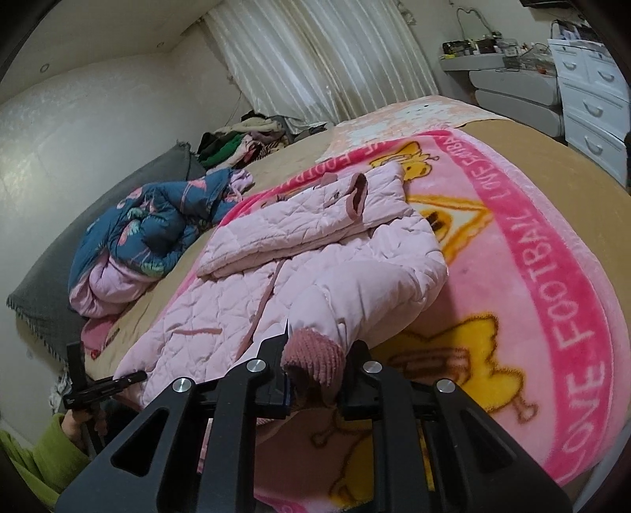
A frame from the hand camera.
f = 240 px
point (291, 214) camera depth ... 49 centimetres
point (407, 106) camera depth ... 120 centimetres
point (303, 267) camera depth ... 40 centimetres
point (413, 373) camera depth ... 21 centimetres
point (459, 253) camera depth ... 29 centimetres
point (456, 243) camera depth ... 30 centimetres
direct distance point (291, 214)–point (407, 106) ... 127 centimetres
